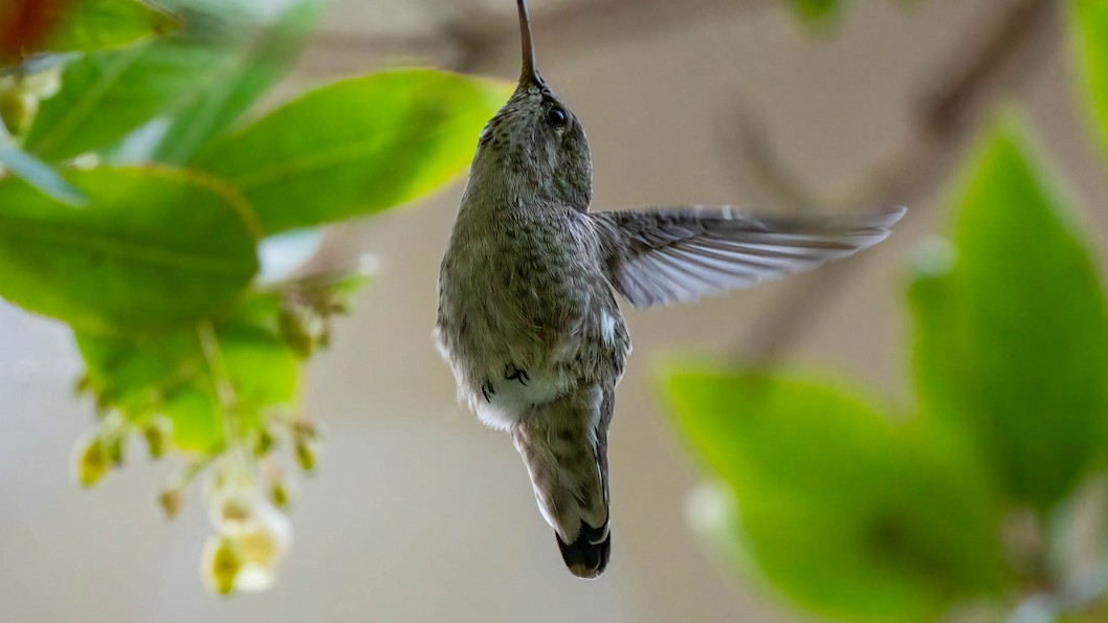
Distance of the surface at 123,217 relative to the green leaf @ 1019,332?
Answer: 17.7 cm
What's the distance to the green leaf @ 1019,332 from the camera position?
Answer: 36.8 cm
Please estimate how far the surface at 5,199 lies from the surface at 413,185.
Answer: 5.8 cm
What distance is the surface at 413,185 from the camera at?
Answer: 29.0 cm
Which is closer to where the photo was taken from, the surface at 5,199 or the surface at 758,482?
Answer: The surface at 5,199
